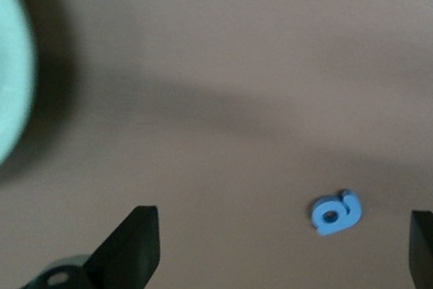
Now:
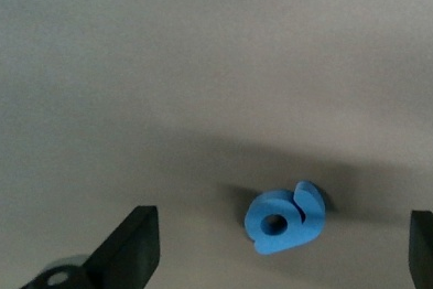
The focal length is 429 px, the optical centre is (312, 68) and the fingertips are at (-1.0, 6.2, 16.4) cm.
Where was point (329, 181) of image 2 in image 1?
[364, 188]
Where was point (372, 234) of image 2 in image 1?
[389, 220]
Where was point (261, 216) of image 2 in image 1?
[322, 212]
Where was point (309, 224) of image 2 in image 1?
[351, 215]
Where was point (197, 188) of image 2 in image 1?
[282, 196]
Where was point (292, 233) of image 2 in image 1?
[341, 222]
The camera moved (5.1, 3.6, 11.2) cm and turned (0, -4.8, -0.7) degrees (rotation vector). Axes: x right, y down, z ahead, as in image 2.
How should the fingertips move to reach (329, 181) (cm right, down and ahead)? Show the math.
In image 1: (364, 188)
Lens distortion: small
With the camera's turn undone = (364, 188) rotated by (0, 4.8, 0.7) degrees = (399, 190)
Parallax in x = 399 − 329 = 70 px
Pixels from centre = 399 − 312 = 87 px
Depth = (focal length × move right − pixels from centre × move ahead) ÷ parallax = (429 × 5.1 − 87 × 11.2) ÷ 70 = (2187.9 − 974.4) ÷ 70 = 1213.5 ÷ 70 = 17.3 cm
Right of the camera = (x − centre x) × depth ÷ focal length = (329 − 312) × 17.3 ÷ 429 = 0.7 cm
Down from the camera = (y − centre y) × depth ÷ focal length = (181 − 68) × 17.3 ÷ 429 = 4.6 cm
Offset = (right, down, depth) − fingertips = (0.7, 4.6, 17.3) − (-1.0, 6.2, 16.4) = (1.7, -1.6, 0.9) cm
Between the fingers? maybe
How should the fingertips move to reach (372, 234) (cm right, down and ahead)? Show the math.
In image 1: (389, 220)
Lens distortion: small
With the camera's turn undone = (389, 220) rotated by (0, 4.8, 0.7) degrees = (425, 224)
Parallax in x = 425 − 372 = 53 px
Pixels from centre = 425 − 312 = 113 px
Depth = (focal length × move right − pixels from centre × move ahead) ÷ parallax = (429 × 5.1 − 113 × 11.2) ÷ 53 = (2187.9 − 1265.6) ÷ 53 = 922.3 ÷ 53 = 17.4 cm
Right of the camera = (x − centre x) × depth ÷ focal length = (372 − 312) × 17.4 ÷ 429 = 2.4 cm
Down from the camera = (y − centre y) × depth ÷ focal length = (234 − 68) × 17.4 ÷ 429 = 6.7 cm
Offset = (right, down, depth) − fingertips = (2.4, 6.7, 17.4) − (-1.0, 6.2, 16.4) = (3.4, 0.5, 1.0) cm
Between the fingers? maybe
